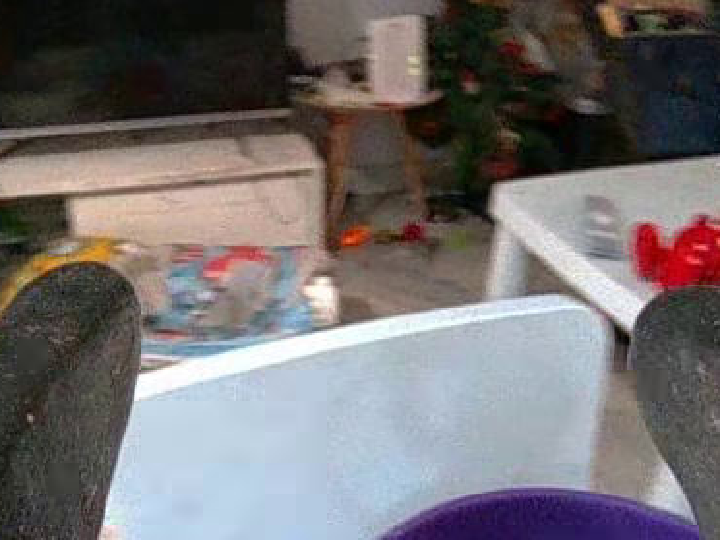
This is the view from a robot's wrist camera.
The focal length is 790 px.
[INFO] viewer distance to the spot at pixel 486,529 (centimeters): 46.3
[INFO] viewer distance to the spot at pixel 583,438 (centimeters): 61.9
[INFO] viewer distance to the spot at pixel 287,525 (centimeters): 53.4
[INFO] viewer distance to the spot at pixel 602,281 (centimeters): 95.7
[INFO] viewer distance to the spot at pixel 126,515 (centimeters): 48.2
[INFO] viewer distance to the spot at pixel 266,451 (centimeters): 50.9
